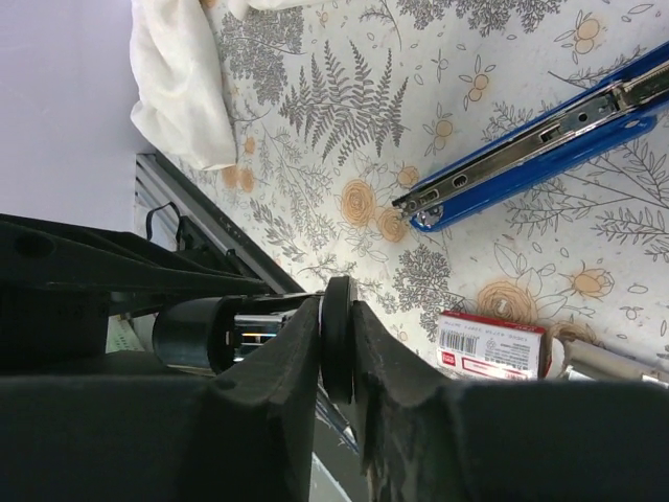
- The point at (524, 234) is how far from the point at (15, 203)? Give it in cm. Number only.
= 73
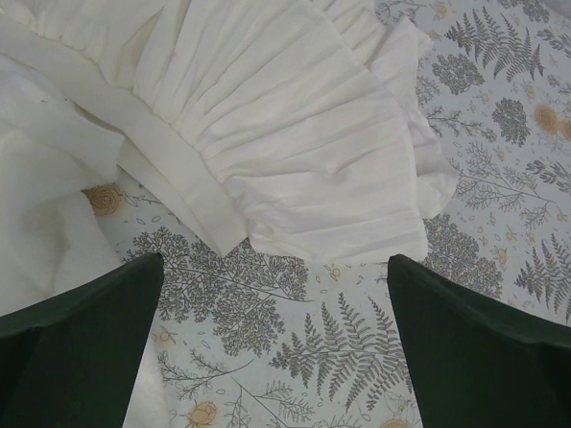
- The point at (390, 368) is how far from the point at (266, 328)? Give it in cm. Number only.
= 12
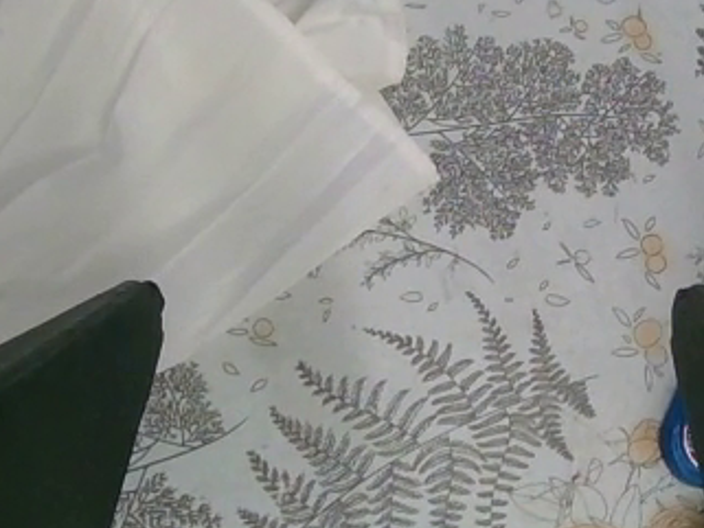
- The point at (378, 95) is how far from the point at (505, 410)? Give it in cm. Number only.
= 13
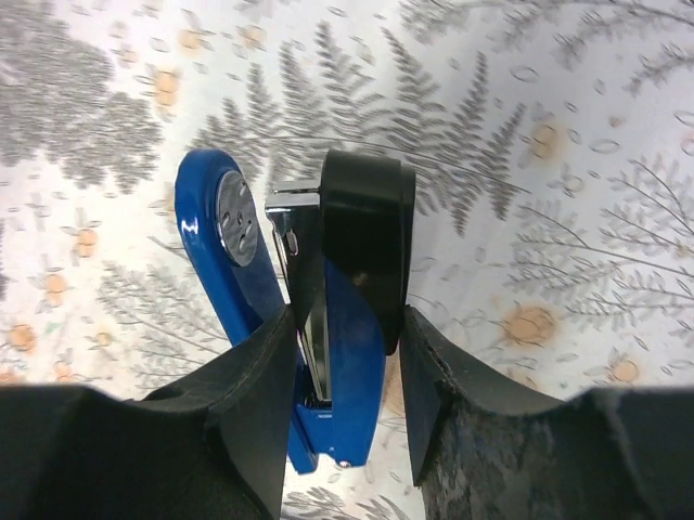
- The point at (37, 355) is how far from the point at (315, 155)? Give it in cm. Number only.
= 21
